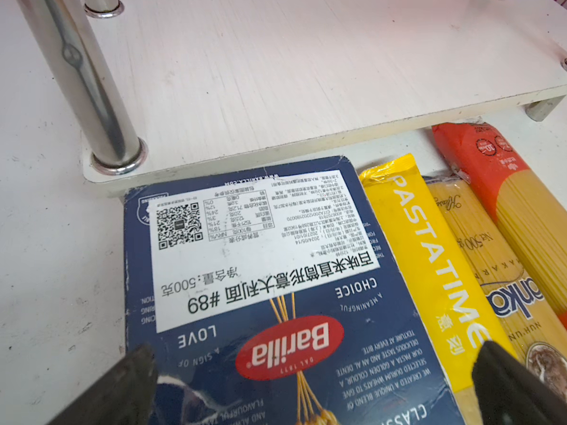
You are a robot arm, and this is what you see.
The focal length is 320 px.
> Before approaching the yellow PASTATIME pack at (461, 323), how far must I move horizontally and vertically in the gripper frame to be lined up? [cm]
Right: 9.5 centimeters, down: 8.1 centimeters
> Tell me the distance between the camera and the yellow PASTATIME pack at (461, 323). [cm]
About 20.6 centimeters
